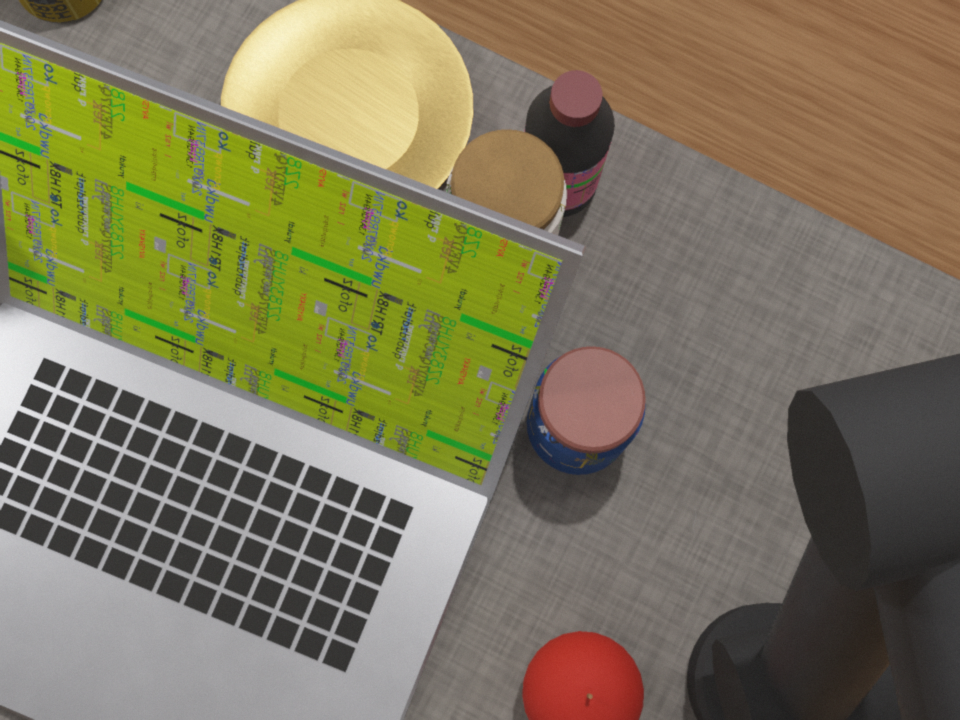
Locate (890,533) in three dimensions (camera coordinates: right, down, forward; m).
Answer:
(0.138, 0.058, 0.411)

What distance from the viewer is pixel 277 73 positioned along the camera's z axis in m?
0.857

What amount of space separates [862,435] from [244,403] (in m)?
0.479

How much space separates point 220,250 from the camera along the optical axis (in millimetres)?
717

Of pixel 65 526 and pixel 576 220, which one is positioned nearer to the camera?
pixel 65 526

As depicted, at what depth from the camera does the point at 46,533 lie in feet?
2.557

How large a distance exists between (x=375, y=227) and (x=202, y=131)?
10.6 centimetres

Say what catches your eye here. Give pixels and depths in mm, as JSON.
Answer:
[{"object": "laptop", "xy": [238, 403], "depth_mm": 801}, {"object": "bottle", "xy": [574, 132], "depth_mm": 732}]

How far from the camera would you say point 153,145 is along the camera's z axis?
0.679 metres

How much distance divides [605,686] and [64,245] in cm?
42.2

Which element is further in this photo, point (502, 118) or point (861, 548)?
point (502, 118)

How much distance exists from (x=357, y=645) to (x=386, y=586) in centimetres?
4.0

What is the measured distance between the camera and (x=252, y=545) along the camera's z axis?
78.0cm

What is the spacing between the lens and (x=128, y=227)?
2.389 feet

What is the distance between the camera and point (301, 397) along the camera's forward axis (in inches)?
30.76

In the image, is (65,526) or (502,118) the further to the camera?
(502,118)

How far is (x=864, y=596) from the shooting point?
0.494 meters

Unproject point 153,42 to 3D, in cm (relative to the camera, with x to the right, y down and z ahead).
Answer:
(-23.2, -22.5, 86.9)
